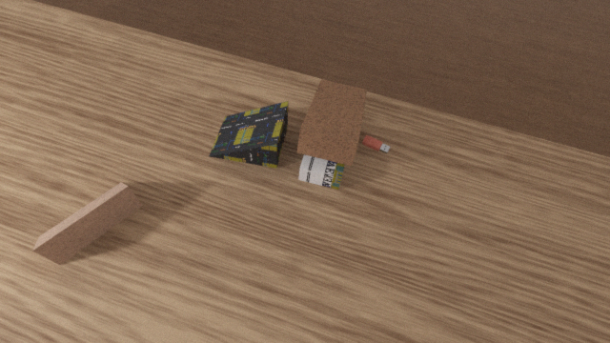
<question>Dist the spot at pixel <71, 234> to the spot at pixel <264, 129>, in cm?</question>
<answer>24.0</answer>
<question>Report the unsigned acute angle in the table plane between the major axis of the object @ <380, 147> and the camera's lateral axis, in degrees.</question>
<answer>29</answer>
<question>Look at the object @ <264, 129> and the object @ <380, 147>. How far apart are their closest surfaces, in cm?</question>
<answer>11.1</answer>
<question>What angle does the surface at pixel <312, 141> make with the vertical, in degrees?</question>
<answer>15</answer>
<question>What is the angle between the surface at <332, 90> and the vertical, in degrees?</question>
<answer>75</answer>
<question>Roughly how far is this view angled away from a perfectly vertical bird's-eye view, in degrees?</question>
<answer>34</answer>
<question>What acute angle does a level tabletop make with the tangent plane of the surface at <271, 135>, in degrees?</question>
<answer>29</answer>
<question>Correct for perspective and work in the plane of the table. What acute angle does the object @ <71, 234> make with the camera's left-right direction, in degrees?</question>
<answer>48</answer>
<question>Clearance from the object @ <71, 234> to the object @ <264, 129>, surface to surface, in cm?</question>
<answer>10.1</answer>
